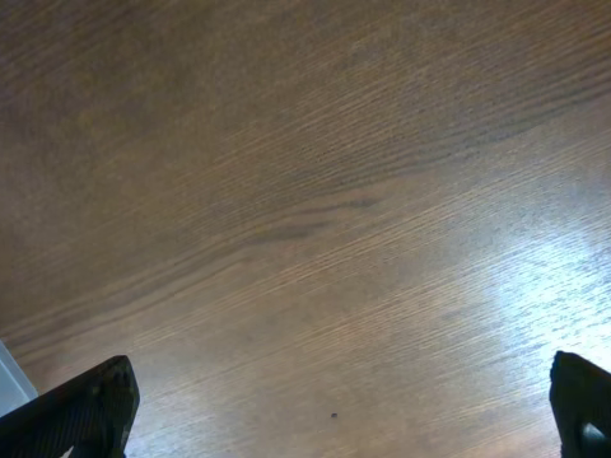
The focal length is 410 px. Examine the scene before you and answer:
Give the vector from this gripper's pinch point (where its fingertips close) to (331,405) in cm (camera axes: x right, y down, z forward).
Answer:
(1.5, 10.5, 23.1)

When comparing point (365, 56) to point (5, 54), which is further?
point (5, 54)

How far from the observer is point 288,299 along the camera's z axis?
0.30 meters

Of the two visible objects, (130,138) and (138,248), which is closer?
(130,138)

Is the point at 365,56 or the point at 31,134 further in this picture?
the point at 31,134

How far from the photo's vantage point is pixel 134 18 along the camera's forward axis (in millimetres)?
267

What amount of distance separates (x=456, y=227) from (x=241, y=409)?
22.0 cm

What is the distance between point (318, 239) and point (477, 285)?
0.388 ft

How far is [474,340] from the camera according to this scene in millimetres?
298

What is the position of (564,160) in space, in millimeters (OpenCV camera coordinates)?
(170, -45, 259)

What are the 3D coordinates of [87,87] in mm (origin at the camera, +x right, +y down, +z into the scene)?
(-144, -94, 281)

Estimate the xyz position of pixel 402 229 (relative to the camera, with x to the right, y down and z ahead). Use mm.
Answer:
(68, 0, 283)

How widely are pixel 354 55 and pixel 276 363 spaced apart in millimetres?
228

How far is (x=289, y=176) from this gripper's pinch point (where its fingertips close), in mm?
201

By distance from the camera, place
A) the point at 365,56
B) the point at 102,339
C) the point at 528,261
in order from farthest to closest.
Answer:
the point at 102,339 > the point at 528,261 > the point at 365,56

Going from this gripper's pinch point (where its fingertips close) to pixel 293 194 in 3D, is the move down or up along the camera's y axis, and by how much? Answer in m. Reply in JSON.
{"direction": "up", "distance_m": 0.058}

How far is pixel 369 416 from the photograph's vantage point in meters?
0.33

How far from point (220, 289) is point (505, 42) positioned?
0.25m

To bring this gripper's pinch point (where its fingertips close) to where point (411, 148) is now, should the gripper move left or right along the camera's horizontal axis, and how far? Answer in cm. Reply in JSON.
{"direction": "right", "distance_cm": 6.4}

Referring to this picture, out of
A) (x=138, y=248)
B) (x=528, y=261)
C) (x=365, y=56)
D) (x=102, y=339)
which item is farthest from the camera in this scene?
(x=102, y=339)

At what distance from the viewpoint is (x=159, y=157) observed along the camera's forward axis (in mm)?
288

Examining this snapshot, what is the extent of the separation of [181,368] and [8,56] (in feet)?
0.81

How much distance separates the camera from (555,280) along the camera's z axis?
0.28 m

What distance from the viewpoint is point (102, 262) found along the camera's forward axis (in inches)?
12.36

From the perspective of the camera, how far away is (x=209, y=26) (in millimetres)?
263

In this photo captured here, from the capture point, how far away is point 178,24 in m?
0.27
